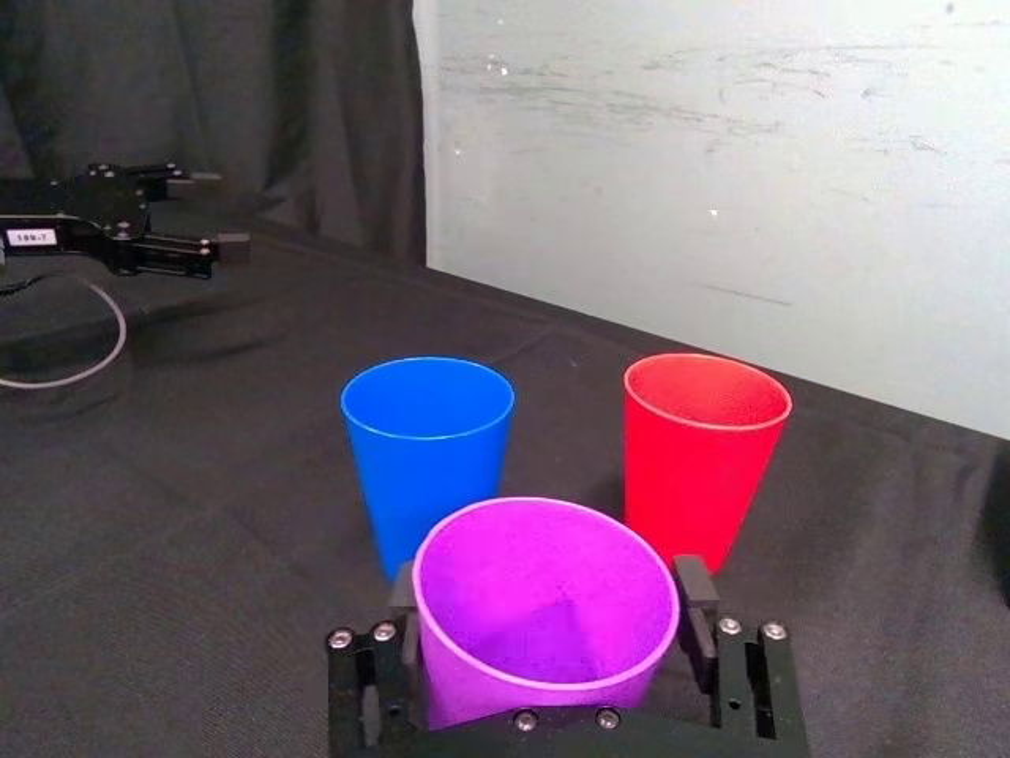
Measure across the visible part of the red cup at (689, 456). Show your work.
Real size ≈ 5.5 cm
Edges: (625, 429), (757, 486)
Size in pixels = √((757 − 625)² + (486 − 429)²) = 144 px
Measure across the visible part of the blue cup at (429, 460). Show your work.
Real size ≈ 5.7 cm
Edges: (358, 479), (507, 441)
Size in pixels = √((507 − 358)² + (479 − 441)²) = 154 px
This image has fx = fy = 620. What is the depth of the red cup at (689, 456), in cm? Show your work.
Depth = focal length × real size / size in pixels = 620 × 5.5 / 144 = 23.7 cm
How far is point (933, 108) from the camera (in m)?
0.568
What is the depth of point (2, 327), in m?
0.461
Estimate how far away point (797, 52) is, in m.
0.617
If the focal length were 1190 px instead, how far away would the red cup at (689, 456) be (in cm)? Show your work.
Depth = focal length × real size / size in pixels = 1190 × 5.5 / 144 = 45.5 cm
